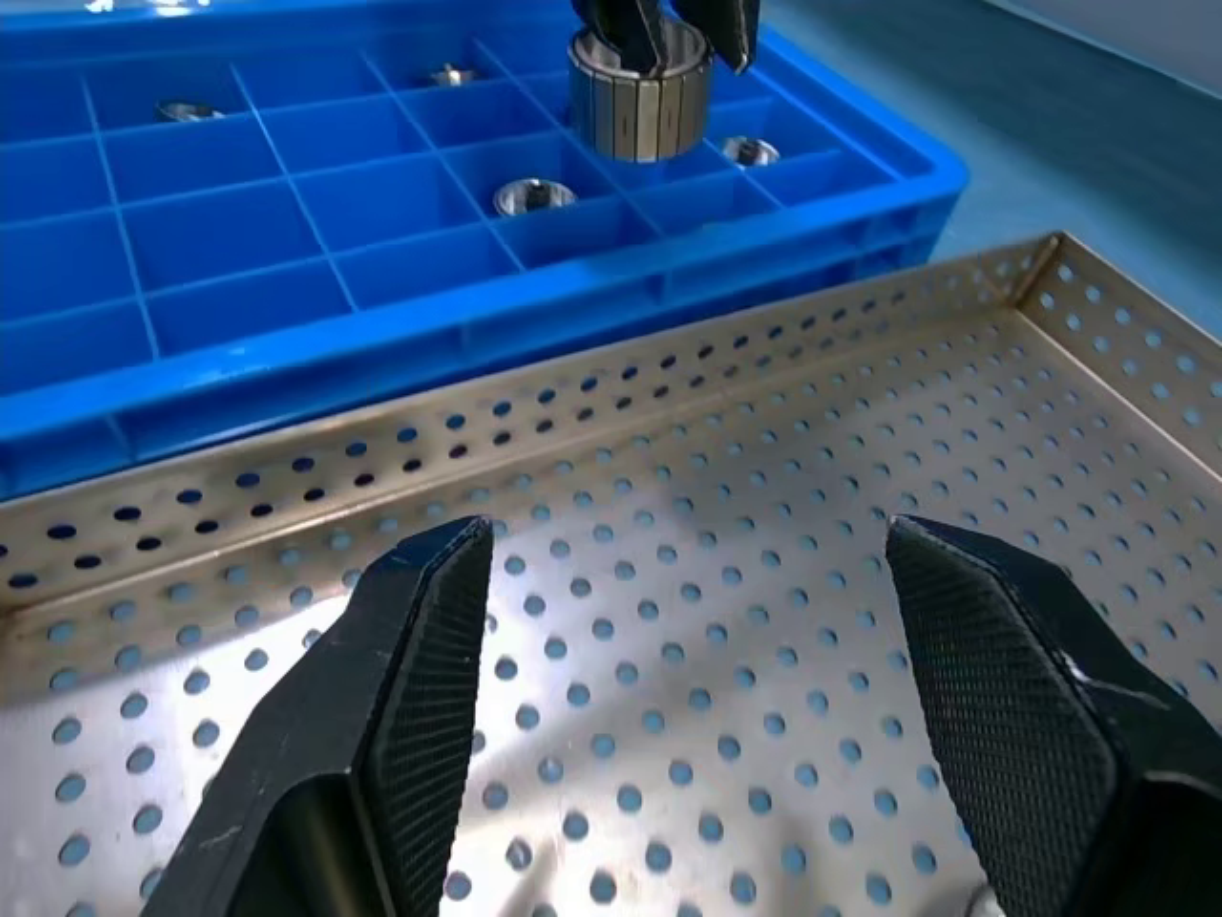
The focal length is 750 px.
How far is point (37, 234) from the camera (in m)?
0.24
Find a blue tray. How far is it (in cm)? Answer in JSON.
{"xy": [180, 268], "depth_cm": 26.5}
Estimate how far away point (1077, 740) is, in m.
0.06
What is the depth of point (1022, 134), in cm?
44.5
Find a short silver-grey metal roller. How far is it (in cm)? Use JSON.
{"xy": [634, 115], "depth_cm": 19.1}
